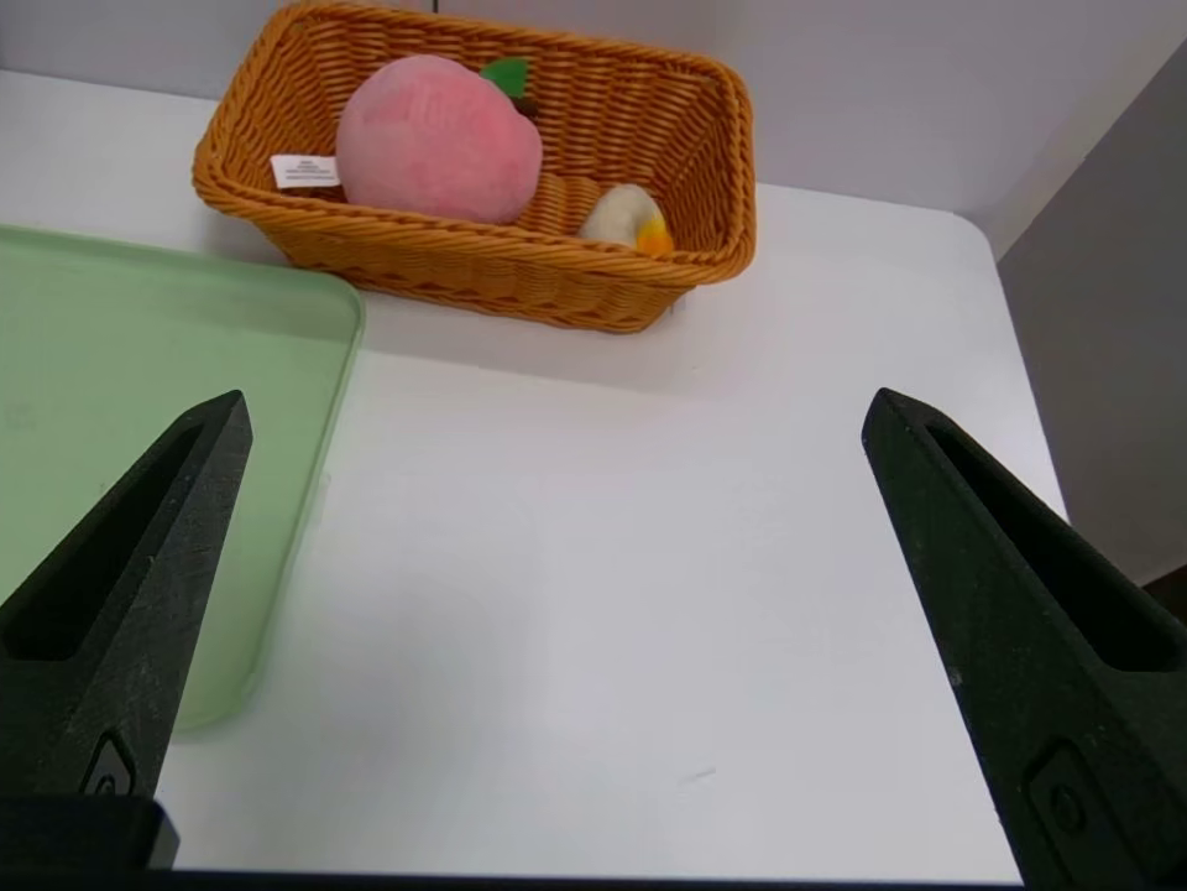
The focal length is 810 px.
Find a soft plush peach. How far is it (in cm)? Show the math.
Position in the image: (437, 144)
Edge pixels: (340, 122), (541, 152)
Size in pixels = sqrt((541 - 340)^2 + (152 - 122)^2) = 203 px
True size: about 11.7 cm
Distance from the camera = focal length * true size / size in pixels = 810 * 11.7 / 203 = 46.7 cm
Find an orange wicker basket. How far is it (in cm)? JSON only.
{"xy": [646, 115], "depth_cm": 51.8}
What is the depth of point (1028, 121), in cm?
51.7
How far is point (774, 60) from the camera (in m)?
0.505
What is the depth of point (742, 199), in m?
0.427
